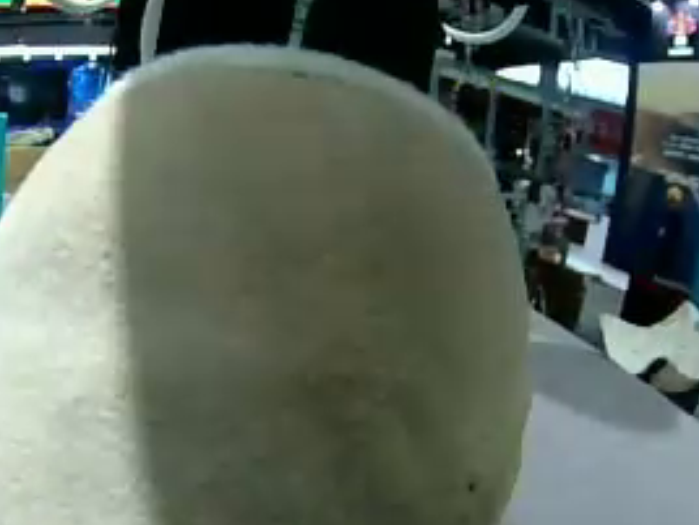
Q: Give me the range from the camera to point (689, 476).
a. 441 millimeters b. 137 millimeters c. 77 millimeters d. 246 millimeters
A: d
Q: What's the camera's distance to point (103, 262)?
a. 46 millimeters b. 78 millimeters
A: a
Q: Distance from camera: which is greater, point (541, 502) or point (499, 116)?
a. point (541, 502) b. point (499, 116)
A: b
Q: Say which is more distant from the camera: point (556, 108) or point (392, 194).
a. point (392, 194) b. point (556, 108)
A: b
Q: I want to know how far point (556, 108) is from point (392, 194).
a. 13582 millimeters b. 2878 millimeters c. 4828 millimeters d. 8098 millimeters
A: b
Q: Estimate the camera's range to point (562, 40).
a. 1145 millimeters b. 2457 millimeters
A: b
